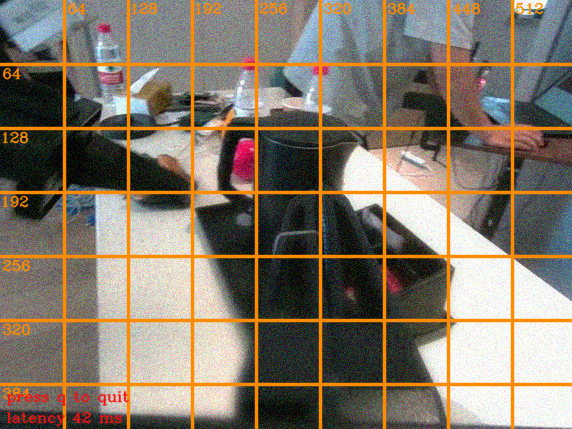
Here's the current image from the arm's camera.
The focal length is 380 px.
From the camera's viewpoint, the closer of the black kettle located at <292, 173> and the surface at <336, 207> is the surface at <336, 207>.
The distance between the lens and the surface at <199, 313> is 48.3 centimeters.
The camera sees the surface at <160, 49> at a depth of 194.7 centimeters.
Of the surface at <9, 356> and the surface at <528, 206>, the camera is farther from the surface at <528, 206>.
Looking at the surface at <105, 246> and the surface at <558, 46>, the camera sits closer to the surface at <105, 246>.
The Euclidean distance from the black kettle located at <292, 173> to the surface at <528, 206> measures 148.7 centimeters.
